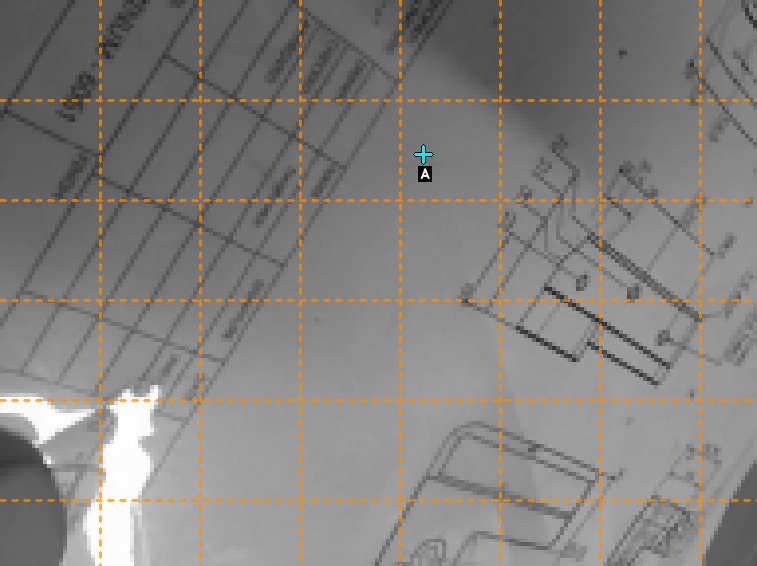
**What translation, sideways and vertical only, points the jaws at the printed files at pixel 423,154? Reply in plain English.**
0.002 metres to the right and 0.035 metres up to line up with the printed files at pixel 423,154.

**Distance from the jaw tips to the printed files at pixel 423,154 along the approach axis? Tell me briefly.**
0.031 metres ahead.

